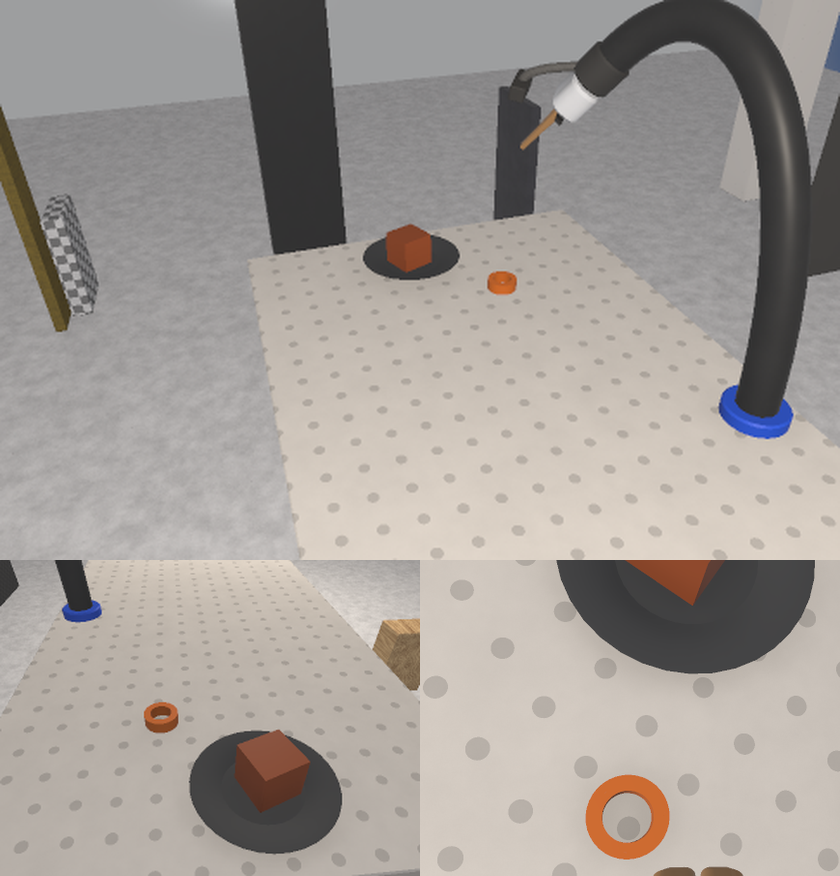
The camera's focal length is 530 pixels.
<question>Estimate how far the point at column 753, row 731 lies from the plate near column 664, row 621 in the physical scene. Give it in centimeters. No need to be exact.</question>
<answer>10cm</answer>
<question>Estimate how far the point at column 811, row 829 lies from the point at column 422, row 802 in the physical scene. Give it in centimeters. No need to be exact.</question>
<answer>25cm</answer>
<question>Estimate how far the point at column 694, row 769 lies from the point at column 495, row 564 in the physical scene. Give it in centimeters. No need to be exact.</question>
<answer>20cm</answer>
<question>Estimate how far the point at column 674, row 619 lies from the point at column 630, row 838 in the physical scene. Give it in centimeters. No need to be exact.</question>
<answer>15cm</answer>
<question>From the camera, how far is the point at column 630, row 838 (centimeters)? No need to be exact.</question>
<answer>35cm</answer>
